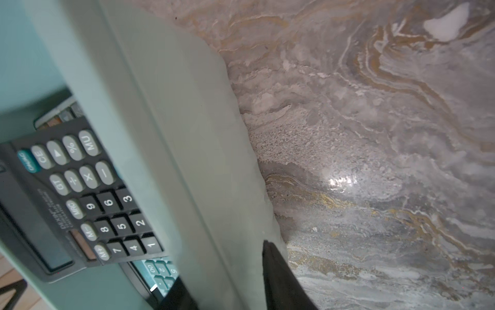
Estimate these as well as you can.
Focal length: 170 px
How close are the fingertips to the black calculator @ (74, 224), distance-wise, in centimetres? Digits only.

15.3

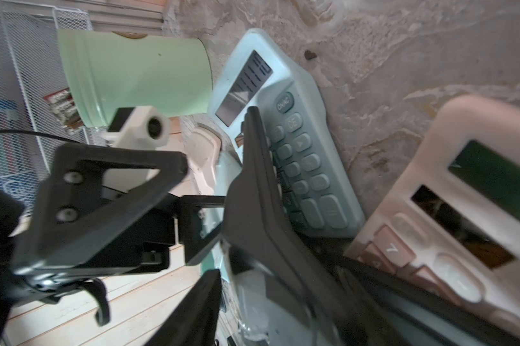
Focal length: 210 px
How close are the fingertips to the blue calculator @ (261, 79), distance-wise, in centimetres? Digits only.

11.9

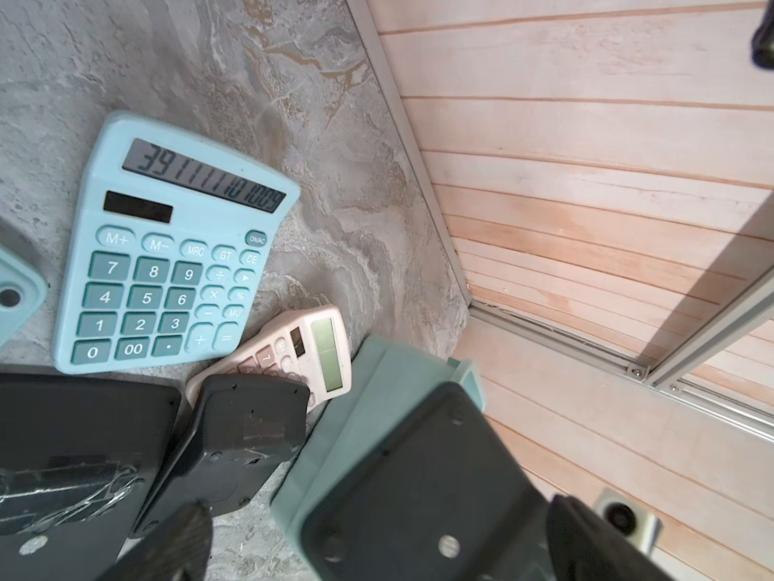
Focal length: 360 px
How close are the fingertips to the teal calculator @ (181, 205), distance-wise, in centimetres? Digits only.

19.1

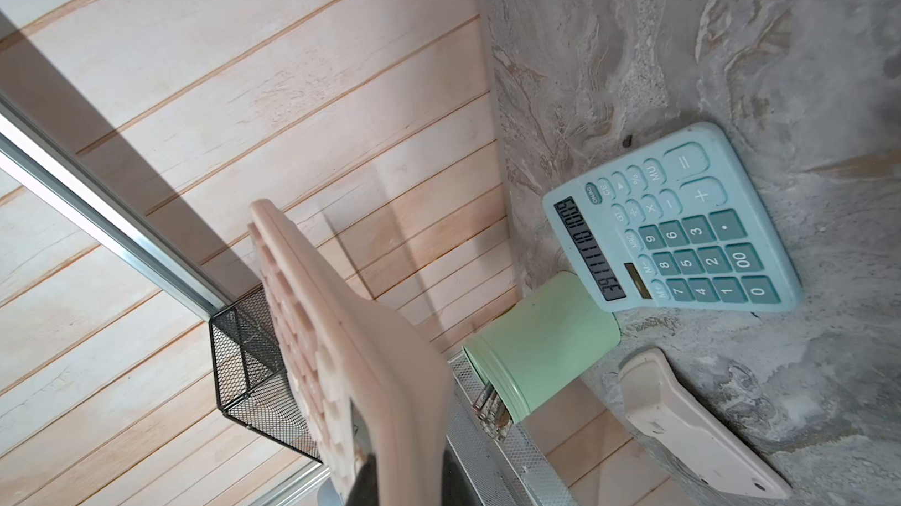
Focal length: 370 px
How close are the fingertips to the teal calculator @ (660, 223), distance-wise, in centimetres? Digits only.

25.5

